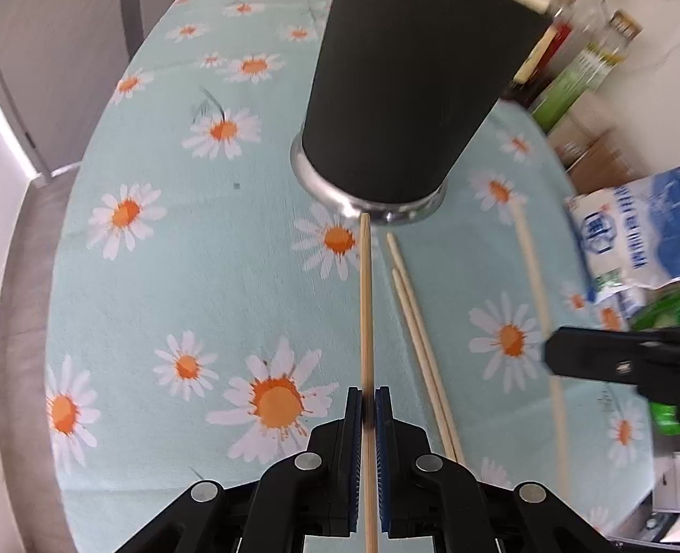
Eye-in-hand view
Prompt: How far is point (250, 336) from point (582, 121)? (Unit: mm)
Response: 367

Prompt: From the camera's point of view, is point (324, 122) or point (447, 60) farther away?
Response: point (324, 122)

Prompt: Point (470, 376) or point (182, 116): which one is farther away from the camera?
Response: point (182, 116)

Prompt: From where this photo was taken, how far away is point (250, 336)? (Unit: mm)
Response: 174

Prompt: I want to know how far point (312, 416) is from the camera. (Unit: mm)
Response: 161

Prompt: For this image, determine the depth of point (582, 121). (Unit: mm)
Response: 253

